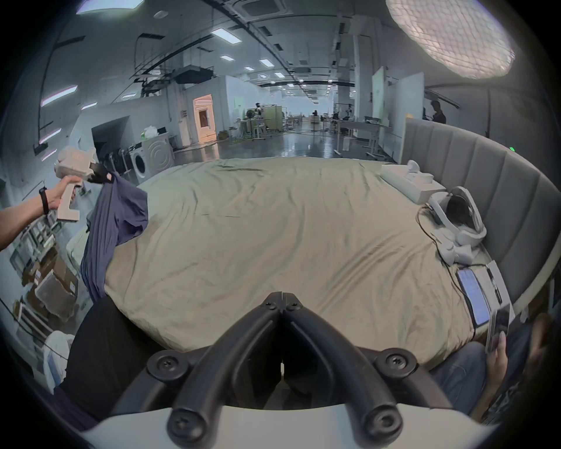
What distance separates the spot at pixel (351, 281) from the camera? The camera is separated from the spot at pixel (351, 281) by 29.5 centimetres.
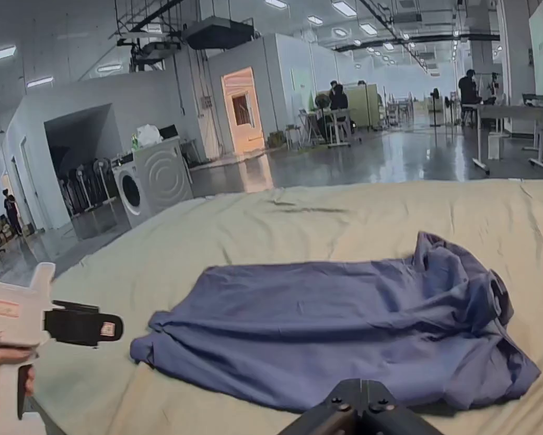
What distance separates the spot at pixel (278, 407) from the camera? The camera is separated from the spot at pixel (278, 407) by 30.1 centimetres.
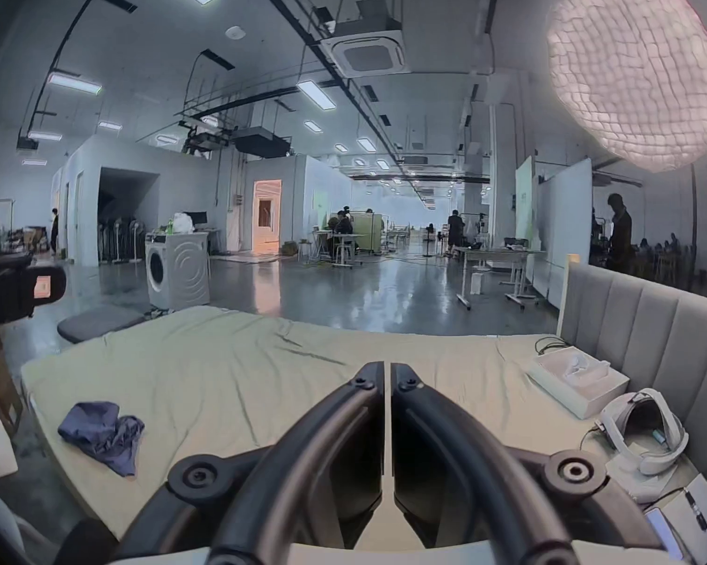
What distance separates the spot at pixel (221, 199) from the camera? The camera is separated from the spot at pixel (221, 199) by 717.8 centimetres.
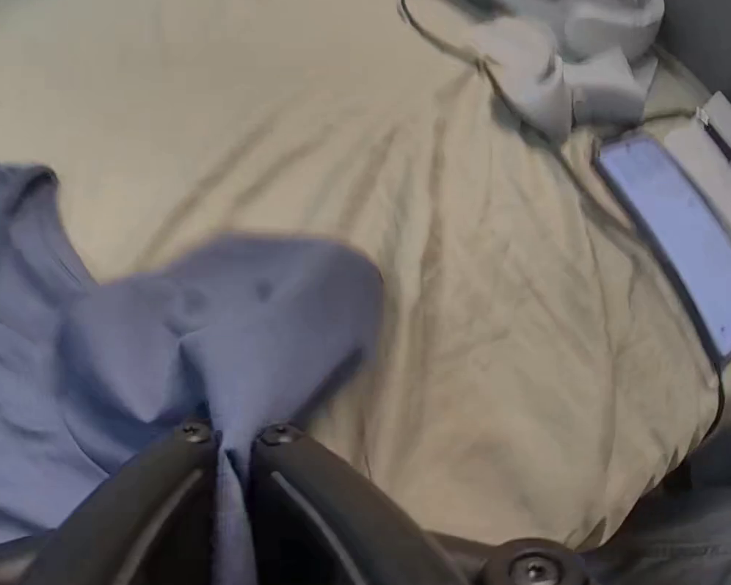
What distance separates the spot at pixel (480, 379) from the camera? The camera is separated from the spot at pixel (480, 379) by 19.1 centimetres.
